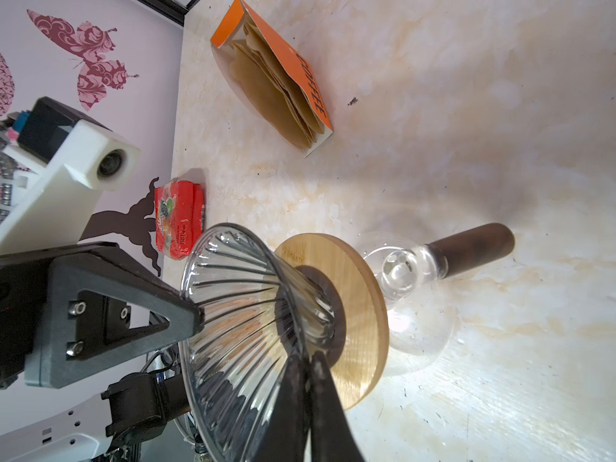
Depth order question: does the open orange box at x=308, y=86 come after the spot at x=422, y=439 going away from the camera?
yes
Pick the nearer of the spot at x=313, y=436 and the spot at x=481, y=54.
spot at x=313, y=436
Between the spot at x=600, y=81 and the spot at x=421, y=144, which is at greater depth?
spot at x=421, y=144
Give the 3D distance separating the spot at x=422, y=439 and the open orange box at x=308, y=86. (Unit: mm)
348
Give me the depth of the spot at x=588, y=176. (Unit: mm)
166
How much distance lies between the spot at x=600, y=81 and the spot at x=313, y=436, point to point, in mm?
250
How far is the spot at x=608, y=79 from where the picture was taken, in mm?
160
